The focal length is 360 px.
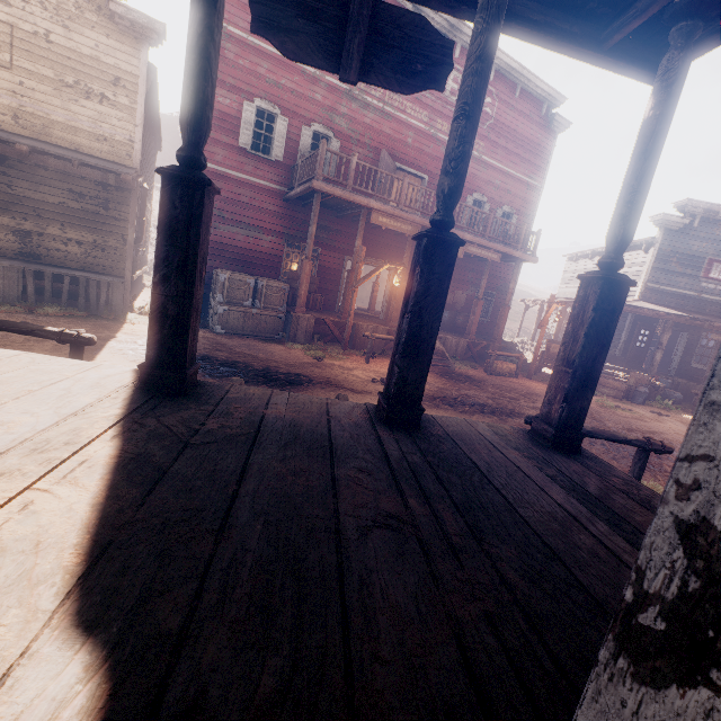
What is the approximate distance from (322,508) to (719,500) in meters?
1.49

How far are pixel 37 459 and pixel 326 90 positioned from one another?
588 inches

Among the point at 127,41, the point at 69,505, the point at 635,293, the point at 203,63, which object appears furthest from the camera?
the point at 635,293

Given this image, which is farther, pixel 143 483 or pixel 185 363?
pixel 185 363

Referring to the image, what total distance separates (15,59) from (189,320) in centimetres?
1229

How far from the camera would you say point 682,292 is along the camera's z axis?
678 inches

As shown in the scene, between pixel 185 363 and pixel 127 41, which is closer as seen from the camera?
pixel 185 363

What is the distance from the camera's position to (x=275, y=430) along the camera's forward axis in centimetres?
255

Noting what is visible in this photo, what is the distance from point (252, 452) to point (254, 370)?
227 inches

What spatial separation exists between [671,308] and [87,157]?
22.9 m

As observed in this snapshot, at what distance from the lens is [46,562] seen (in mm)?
1205

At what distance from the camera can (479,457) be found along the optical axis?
2826 mm

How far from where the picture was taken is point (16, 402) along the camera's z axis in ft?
7.25

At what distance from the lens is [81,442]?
6.33 feet

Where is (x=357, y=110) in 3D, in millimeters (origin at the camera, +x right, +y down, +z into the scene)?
(-105, -9296, 13430)

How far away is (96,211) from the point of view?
35.0 feet

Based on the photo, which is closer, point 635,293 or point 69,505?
point 69,505

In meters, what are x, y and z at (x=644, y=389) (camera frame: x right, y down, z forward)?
(10.65, 1.08, 13.49)

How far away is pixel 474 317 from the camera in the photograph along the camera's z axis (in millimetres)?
15039

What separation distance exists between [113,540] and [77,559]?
12 centimetres

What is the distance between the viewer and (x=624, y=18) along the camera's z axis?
3051 millimetres

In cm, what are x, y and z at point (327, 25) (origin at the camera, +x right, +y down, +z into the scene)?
(-29, -291, 312)

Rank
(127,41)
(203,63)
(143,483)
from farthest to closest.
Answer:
(127,41) → (203,63) → (143,483)
